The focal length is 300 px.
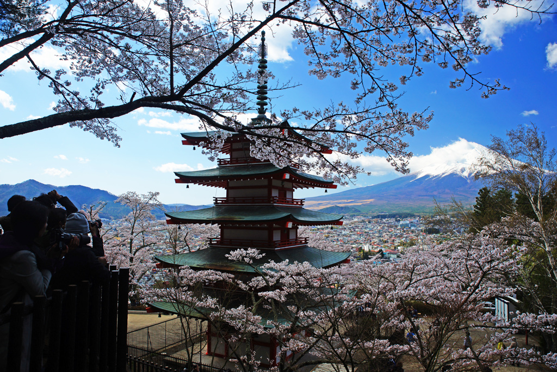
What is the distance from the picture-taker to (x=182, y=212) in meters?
10.6

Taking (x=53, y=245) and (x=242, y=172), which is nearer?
(x=53, y=245)

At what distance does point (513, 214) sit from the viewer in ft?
41.5

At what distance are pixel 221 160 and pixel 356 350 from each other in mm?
7344

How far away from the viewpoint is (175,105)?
3330mm

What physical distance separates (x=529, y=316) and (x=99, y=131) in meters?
10.6

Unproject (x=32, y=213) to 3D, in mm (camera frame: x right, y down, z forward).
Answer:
(-1553, 175, 1873)

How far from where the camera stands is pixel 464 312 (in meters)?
5.39

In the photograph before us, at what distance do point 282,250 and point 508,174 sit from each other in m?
11.3

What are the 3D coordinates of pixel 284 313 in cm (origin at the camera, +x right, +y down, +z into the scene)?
(16, 356, 825)

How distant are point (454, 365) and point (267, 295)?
4418 mm

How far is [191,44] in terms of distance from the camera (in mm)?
4074

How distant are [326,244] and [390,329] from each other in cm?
431

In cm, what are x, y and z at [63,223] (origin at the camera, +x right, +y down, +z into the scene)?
(-182, 32, 251)

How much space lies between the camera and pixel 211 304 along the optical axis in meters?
8.20

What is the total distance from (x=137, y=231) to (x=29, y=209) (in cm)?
1854

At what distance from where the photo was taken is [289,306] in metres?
8.08

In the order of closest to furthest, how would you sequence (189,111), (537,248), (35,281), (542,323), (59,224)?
(35,281) → (59,224) → (189,111) → (542,323) → (537,248)

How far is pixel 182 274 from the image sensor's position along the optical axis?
895 cm

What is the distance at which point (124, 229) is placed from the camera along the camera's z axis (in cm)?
1823

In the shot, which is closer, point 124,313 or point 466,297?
point 124,313

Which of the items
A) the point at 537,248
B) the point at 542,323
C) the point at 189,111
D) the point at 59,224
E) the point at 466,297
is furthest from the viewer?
the point at 537,248

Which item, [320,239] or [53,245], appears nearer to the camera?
[53,245]
